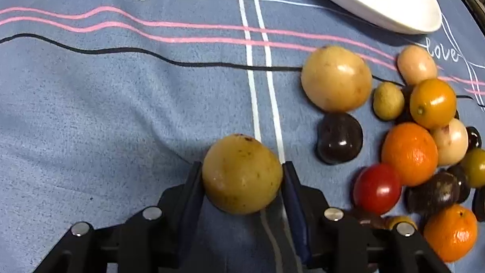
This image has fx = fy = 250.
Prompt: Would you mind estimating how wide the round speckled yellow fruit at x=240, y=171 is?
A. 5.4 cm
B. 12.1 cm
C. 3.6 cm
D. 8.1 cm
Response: C. 3.6 cm

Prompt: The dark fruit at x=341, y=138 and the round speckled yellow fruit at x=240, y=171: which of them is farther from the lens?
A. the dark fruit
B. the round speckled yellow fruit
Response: A. the dark fruit

